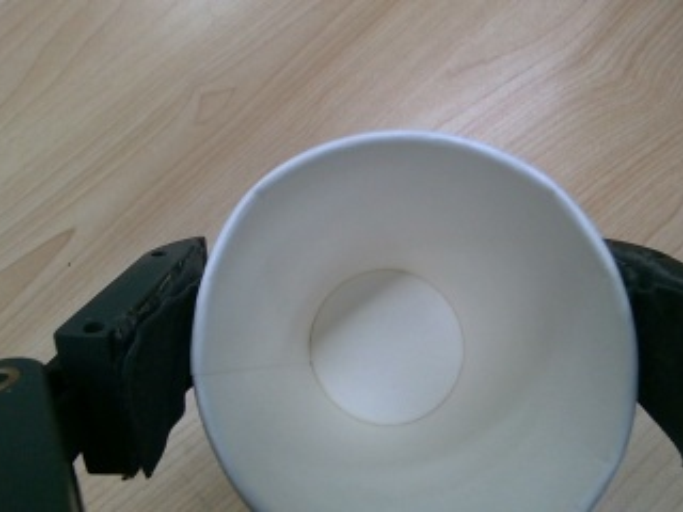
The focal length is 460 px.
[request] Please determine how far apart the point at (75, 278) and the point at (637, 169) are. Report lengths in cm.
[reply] Estimated: 21.7 centimeters.
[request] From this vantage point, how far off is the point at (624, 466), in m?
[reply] Looks like 0.151 meters.
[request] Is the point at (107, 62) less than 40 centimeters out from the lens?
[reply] Yes.
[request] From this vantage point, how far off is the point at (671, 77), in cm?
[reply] Depth: 18.1 centimeters.
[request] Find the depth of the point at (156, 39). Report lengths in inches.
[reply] Roughly 7.7 inches from the viewpoint.
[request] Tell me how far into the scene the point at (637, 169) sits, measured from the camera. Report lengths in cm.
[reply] 17.3 centimeters from the camera.
